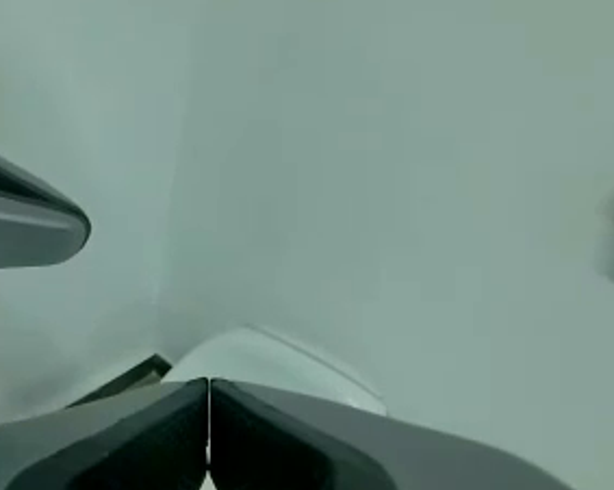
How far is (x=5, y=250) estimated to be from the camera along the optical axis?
0.313ft

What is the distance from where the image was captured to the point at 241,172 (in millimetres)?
774

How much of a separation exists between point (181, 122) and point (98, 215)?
0.330 m

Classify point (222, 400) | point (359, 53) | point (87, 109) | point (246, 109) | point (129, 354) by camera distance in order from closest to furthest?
point (222, 400) < point (87, 109) < point (359, 53) < point (246, 109) < point (129, 354)

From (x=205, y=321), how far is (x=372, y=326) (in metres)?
0.481

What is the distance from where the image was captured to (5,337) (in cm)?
48.8

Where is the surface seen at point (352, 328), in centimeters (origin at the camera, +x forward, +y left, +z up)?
(76.6, -10.8, -19.1)

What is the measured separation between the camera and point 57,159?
48.8 centimetres

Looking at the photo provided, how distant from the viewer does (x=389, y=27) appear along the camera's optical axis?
58.4 cm

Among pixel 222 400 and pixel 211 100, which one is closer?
pixel 222 400

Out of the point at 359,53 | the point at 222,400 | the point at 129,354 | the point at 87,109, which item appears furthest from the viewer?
the point at 129,354

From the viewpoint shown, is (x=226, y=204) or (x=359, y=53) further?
(x=226, y=204)

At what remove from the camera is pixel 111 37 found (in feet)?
1.619

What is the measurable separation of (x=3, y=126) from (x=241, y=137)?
1.695 feet

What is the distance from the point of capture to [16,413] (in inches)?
22.03

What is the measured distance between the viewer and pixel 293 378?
0.491 m

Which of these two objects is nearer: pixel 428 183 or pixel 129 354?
pixel 428 183

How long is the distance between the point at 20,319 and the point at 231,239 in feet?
1.775

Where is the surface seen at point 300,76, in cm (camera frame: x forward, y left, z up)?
(67.1, 0.1, 36.3)

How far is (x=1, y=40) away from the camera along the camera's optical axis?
0.307 metres

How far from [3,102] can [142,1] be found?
1.198ft

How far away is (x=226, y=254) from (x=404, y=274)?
1.439ft

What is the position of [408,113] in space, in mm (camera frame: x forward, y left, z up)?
(620, -204, 247)
